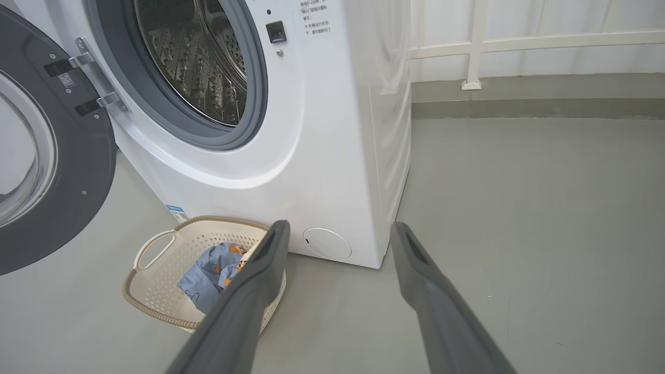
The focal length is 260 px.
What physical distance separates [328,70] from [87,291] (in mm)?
843

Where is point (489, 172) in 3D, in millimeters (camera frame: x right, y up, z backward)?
(436, 36, -698)

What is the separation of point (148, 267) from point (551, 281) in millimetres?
766

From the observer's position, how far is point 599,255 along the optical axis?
1.483ft

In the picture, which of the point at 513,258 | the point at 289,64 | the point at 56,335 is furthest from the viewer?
the point at 56,335

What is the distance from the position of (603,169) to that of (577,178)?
81 millimetres

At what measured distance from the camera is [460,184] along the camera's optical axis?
682 mm

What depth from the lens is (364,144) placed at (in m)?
0.340

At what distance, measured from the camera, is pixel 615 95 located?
739 millimetres

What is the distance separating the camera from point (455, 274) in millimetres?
492

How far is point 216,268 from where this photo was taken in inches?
20.48

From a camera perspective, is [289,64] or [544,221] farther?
[544,221]

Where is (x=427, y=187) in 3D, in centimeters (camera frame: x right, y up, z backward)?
(26.5, -0.7, -69.8)

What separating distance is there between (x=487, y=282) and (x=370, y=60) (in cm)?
43.6

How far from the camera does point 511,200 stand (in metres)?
0.602

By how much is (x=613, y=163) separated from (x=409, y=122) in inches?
20.81

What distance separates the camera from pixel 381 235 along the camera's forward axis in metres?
0.472

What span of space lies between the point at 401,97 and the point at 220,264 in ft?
1.661

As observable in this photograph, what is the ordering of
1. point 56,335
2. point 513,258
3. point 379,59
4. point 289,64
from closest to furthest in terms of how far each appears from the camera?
point 289,64, point 379,59, point 513,258, point 56,335

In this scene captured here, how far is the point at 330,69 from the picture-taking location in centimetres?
28.5

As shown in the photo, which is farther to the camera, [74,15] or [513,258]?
[513,258]

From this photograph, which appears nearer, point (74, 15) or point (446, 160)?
point (74, 15)

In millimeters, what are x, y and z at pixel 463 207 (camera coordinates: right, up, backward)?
(323, -54, -619)
